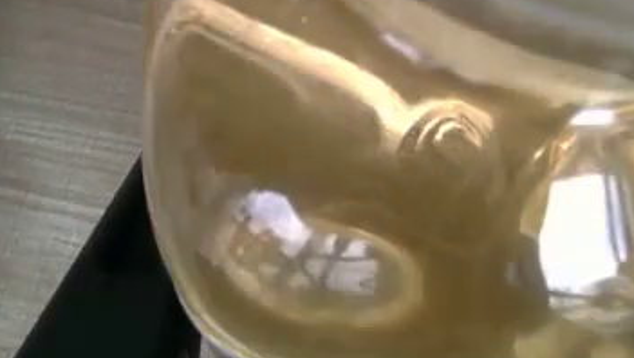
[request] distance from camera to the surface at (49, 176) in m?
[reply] 0.183
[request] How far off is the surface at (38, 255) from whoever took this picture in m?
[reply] 0.174
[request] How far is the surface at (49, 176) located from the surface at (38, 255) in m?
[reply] 0.025
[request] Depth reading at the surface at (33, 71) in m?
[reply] 0.195
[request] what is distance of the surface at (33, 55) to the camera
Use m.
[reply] 0.197
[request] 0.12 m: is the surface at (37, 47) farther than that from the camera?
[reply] yes
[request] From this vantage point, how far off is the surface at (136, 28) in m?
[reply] 0.202
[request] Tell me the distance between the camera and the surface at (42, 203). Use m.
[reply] 0.180
